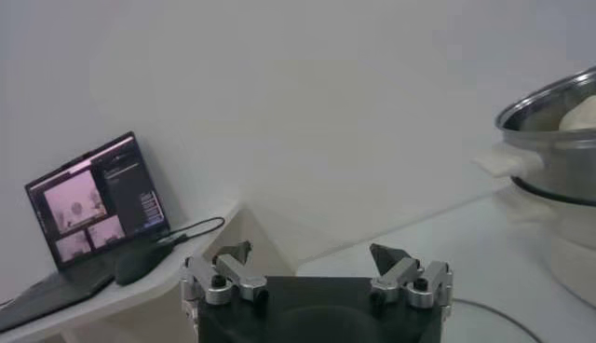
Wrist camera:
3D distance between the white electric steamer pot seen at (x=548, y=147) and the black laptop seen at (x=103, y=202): 0.870 meters.
